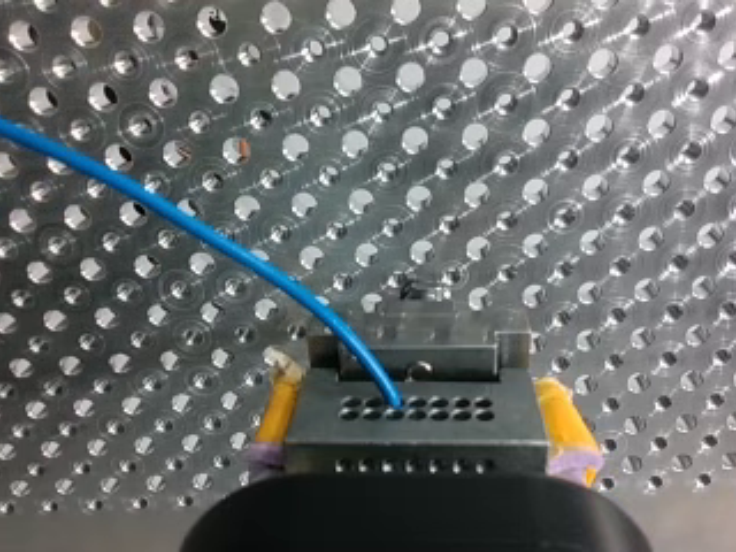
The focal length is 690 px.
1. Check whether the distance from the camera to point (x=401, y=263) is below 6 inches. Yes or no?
No.
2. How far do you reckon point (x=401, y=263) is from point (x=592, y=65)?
4 inches.
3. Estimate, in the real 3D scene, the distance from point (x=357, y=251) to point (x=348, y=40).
3 inches.
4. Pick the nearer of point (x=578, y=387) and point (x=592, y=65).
Point (x=592, y=65).
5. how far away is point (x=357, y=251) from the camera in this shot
10 inches.
